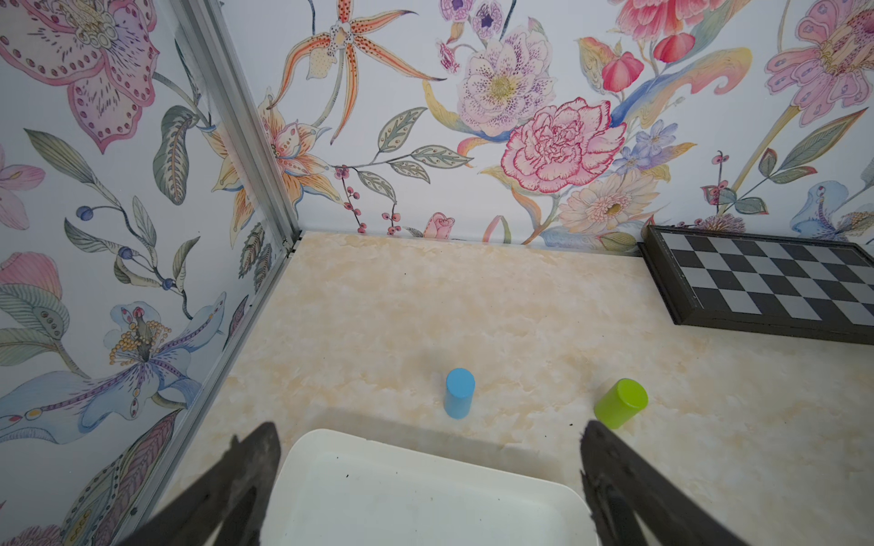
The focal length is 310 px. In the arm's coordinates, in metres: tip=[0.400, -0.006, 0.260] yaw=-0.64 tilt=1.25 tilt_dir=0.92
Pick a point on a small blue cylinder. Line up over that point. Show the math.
Small blue cylinder: pixel (459, 380)
Spot straight below the gripper: (428, 538)
Offset right in the image ≈ 0.031 m
Offset up in the image ≈ 0.111 m
Image right, in the arm's axes = (cos(yaw), sin(yaw)) = (cos(-0.64), sin(-0.64)) = (0.802, -0.597)
Image up, in the arm's axes = (-sin(yaw), cos(yaw)) = (0.597, 0.802)
Move = offset right × image right + offset up × image up = 0.031 × (0.802, -0.597) + 0.111 × (0.597, 0.802) = (0.091, 0.071) m
New position = tip + move = (0.400, -0.006) + (0.091, 0.071) = (0.491, 0.065) m
Length of the move = √(0.091² + 0.071²) = 0.115 m
Lined up already (within 0.02 m)? 0.115 ≥ 0.02, so no
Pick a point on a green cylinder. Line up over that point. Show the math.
Green cylinder: pixel (626, 399)
Spot straight below the gripper: (428, 538)
Offset right in the image ≈ 0.194 m
Offset up in the image ≈ 0.093 m
Image right, in the arm's axes = (cos(yaw), sin(yaw)) = (cos(-0.64), sin(-0.64)) = (0.802, -0.597)
Image up, in the arm's axes = (-sin(yaw), cos(yaw)) = (0.597, 0.802)
Move = offset right × image right + offset up × image up = 0.194 × (0.802, -0.597) + 0.093 × (0.597, 0.802) = (0.211, -0.041) m
New position = tip + move = (0.400, -0.006) + (0.211, -0.041) = (0.611, -0.047) m
Length of the move = √(0.211² + (-0.041)²) = 0.215 m
Lined up already (within 0.02 m)? 0.215 ≥ 0.02, so no
